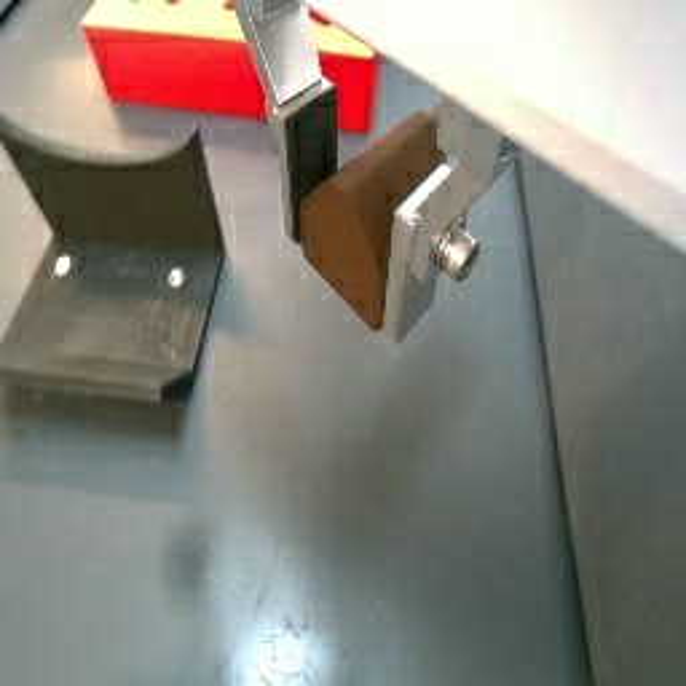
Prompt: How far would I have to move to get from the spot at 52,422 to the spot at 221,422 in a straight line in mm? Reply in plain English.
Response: Straight-line distance, the spot at 52,422 to the spot at 221,422: 96 mm.

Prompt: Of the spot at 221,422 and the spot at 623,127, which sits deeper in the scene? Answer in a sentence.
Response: Out of the spot at 221,422 and the spot at 623,127, the one further from the camera is the spot at 221,422.

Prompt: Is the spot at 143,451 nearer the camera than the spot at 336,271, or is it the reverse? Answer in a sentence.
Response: Checking the spot at 143,451 against the spot at 336,271, the one with less depth is the spot at 336,271.

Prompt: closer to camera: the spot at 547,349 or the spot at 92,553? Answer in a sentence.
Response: In the comparison between the spot at 547,349 and the spot at 92,553, the closer to the camera is the spot at 92,553.

